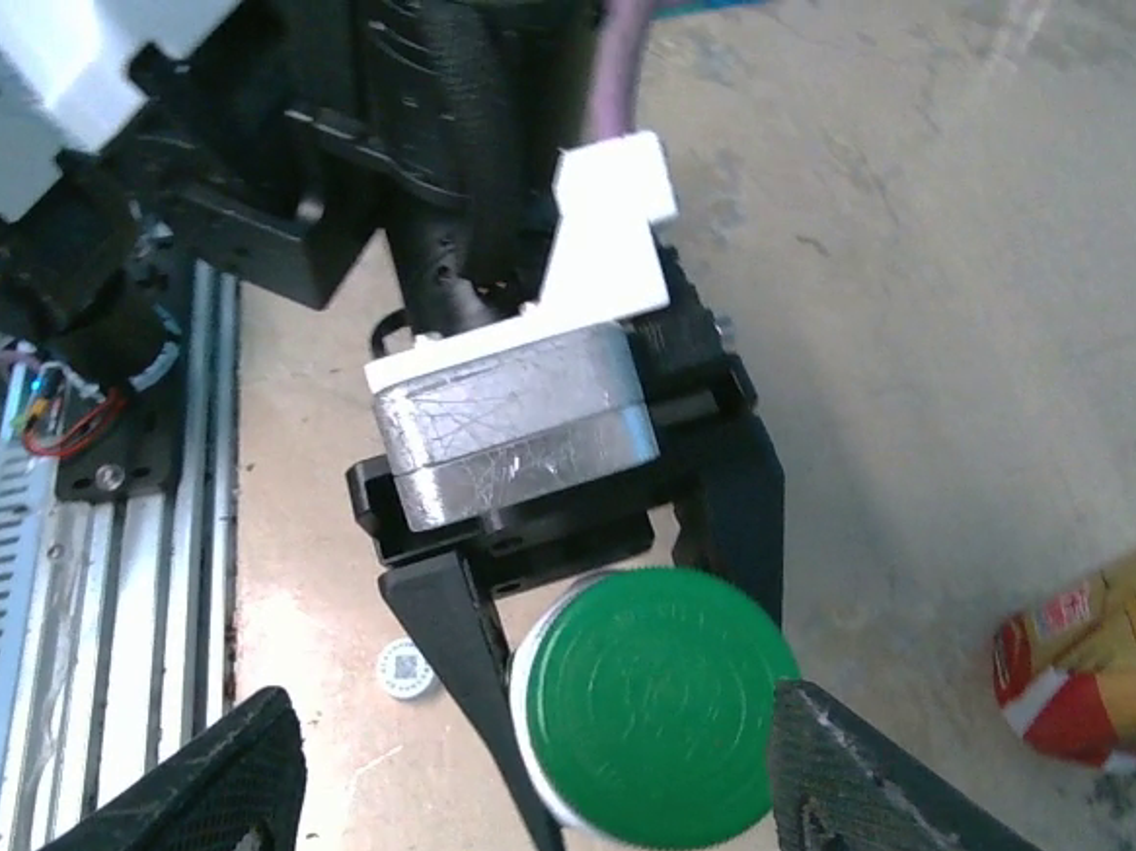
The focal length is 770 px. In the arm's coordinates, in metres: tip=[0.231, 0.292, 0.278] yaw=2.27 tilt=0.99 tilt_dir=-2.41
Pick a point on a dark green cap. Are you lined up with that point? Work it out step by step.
Dark green cap: at (651, 703)
Where the gripper would land if lowered vertically: (540, 735)
Offset right in the image ~ 0.015 m
Offset up in the image ~ 0.003 m
Image right, in the arm's axes = (cos(yaw), sin(yaw)) = (cos(2.27), sin(2.27)) = (-0.644, 0.765)
Image up, in the arm's axes = (-sin(yaw), cos(yaw)) = (-0.765, -0.644)
Move = offset right * image right + offset up * image up = 0.015 * (-0.644, 0.765) + 0.003 * (-0.765, -0.644) = (-0.012, 0.010) m
Goal = tip + move = (0.231, 0.292) + (-0.012, 0.010) = (0.219, 0.302) m
Distance to move = sqrt((-0.012)**2 + 0.010**2) = 0.016 m
Lined up (within 0.02 m)? 0.016 < 0.02, so yes
